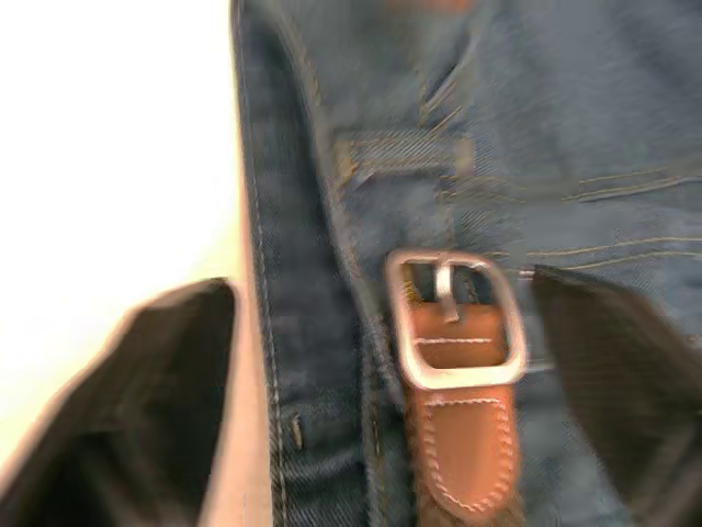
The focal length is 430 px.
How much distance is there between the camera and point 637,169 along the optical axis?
0.611ft

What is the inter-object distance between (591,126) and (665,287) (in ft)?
0.247

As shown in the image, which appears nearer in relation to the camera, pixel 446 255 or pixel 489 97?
pixel 446 255

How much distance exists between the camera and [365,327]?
4.67 inches

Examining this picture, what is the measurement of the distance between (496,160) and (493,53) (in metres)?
0.055

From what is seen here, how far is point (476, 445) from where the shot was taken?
103 mm

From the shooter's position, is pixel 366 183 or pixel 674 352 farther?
pixel 366 183

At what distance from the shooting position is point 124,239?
0.387 ft

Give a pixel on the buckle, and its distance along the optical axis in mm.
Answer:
[456,320], 113 mm

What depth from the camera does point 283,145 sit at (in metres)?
0.139

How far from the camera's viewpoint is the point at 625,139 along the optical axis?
0.191m

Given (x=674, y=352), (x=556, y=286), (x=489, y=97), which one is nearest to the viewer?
(x=674, y=352)

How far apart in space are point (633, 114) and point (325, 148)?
0.513 feet

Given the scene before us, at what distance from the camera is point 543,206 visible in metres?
0.161

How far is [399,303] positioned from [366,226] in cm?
2.9

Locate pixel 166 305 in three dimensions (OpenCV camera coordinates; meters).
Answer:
(-0.032, 0.008, 0.074)

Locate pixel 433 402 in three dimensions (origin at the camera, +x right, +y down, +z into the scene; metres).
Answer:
(0.020, 0.034, 0.104)

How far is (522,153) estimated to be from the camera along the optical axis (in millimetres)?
170
